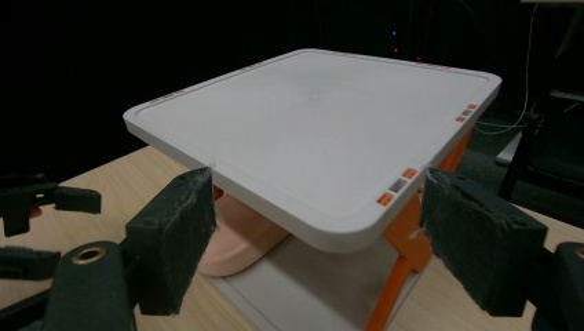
**point (488, 102) further than 20 centimeters from cam**
Yes.

**Guess how far point (427, 160) is from the lens. (Unit: centimetres) Round it.**
About 17 centimeters.

**Does the gap between the lens and point (470, 309) exceed 60 centimeters?**
No.

**Find the depth of point (106, 299). (Unit: centimetres) Round it.**
About 5 centimeters.

**Compute the depth of point (240, 237) in camera coordinates. (Unit: centimetres) Round it.**
About 31 centimeters.

